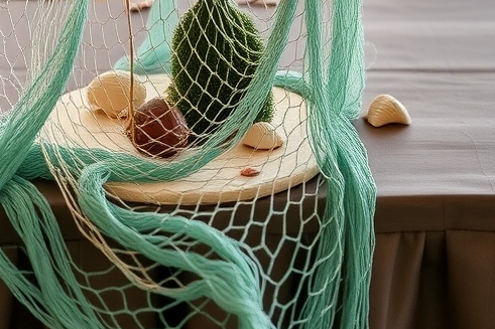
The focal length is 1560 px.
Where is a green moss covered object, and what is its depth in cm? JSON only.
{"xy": [214, 61], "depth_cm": 218.6}
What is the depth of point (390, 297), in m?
2.126
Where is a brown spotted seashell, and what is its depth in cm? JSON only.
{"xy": [158, 128], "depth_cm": 215.1}
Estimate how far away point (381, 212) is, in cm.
207.9
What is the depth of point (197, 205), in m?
2.063
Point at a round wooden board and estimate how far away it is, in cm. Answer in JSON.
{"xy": [208, 175], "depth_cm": 212.9}
